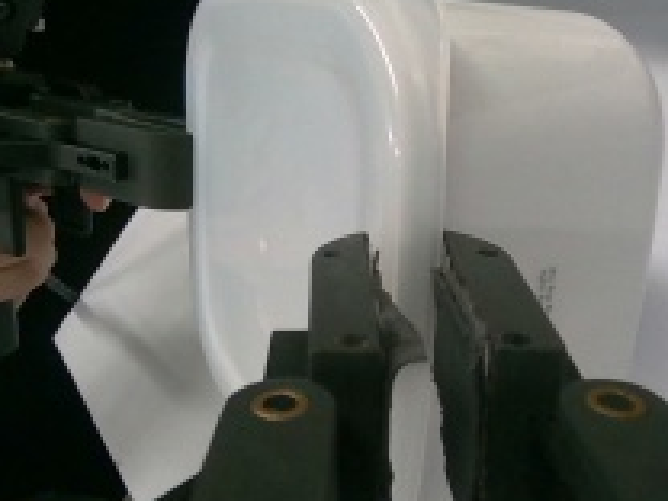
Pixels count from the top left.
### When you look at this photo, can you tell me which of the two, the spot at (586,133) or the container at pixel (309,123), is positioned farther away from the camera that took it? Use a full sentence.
Of the spot at (586,133) and the container at pixel (309,123), the one farther from the camera is the container at pixel (309,123).

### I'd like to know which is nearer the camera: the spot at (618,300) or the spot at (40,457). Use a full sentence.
Measured from the camera, the closer of the spot at (618,300) and the spot at (40,457) is the spot at (618,300).

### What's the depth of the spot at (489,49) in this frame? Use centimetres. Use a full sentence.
In this image, the depth of the spot at (489,49) is roughly 13.0 cm.

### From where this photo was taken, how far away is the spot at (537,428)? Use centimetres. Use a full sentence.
The image puts the spot at (537,428) at a depth of 7.6 cm.

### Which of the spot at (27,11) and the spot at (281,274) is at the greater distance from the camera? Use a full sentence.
Of the spot at (27,11) and the spot at (281,274), the more remote from the camera is the spot at (27,11).

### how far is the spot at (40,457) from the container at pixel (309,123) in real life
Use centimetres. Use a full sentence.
Taking depth into account, the container at pixel (309,123) and the spot at (40,457) are 128.6 cm apart.

